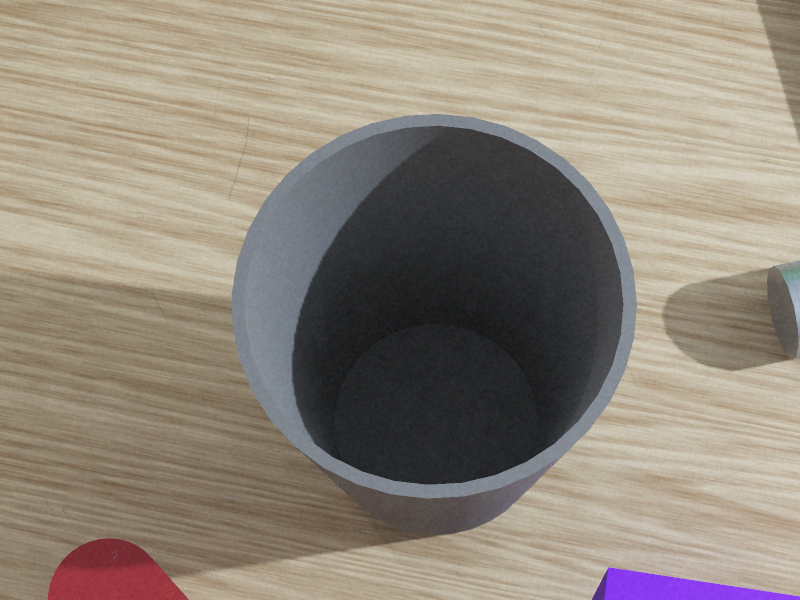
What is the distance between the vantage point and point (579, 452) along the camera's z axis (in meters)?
0.490

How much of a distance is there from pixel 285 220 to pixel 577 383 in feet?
0.280

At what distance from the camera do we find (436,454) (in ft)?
1.598

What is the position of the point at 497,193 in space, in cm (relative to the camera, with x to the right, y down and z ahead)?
(2.4, -2.6, 42.3)

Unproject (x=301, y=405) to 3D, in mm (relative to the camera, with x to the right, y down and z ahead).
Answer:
(-25, 27, 440)

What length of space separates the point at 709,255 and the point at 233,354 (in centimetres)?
14.1

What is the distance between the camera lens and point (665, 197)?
1.687 feet

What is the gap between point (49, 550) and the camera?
0.485 m

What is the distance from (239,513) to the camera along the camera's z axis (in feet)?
1.598

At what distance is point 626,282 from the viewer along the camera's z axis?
38.8 centimetres

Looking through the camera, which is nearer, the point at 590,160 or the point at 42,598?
the point at 42,598

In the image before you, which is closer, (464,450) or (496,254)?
(496,254)

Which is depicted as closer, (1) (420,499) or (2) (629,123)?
(1) (420,499)

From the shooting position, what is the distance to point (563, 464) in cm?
48.9

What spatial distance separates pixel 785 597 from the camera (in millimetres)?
418

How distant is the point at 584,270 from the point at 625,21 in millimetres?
143

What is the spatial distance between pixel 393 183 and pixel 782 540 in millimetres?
154
